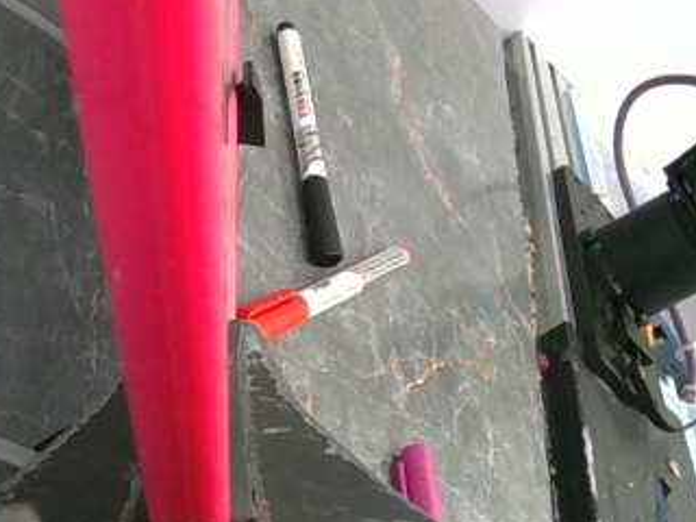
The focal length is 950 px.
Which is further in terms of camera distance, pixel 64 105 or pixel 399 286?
pixel 399 286

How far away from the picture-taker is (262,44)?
431mm

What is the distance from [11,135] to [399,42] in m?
0.35

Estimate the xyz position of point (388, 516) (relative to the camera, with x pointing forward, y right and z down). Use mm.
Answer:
(79, 3, 21)

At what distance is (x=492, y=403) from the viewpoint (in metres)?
0.43

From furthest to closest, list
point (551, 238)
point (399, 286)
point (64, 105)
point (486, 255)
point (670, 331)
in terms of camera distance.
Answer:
point (670, 331)
point (551, 238)
point (486, 255)
point (399, 286)
point (64, 105)

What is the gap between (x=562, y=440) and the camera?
1.591 feet

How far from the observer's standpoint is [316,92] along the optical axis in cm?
45.0

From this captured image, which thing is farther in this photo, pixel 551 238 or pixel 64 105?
pixel 551 238

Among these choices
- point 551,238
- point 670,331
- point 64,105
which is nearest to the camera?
point 64,105

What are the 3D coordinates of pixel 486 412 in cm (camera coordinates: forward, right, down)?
(41.8, 5.7, 6.4)

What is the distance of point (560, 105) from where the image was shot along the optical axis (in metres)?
0.80

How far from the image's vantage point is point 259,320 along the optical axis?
1.020 ft

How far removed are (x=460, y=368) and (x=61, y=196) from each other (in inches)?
8.27

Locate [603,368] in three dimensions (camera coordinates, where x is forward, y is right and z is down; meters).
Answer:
(0.528, 0.133, 0.057)

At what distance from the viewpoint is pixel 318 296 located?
34.2cm

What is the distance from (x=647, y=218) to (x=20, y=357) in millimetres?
445

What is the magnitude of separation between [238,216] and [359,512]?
27.0 cm

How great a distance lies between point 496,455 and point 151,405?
35.7cm

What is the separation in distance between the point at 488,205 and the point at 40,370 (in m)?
0.36

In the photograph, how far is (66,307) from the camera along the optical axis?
0.25 m

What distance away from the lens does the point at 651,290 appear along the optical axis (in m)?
0.59
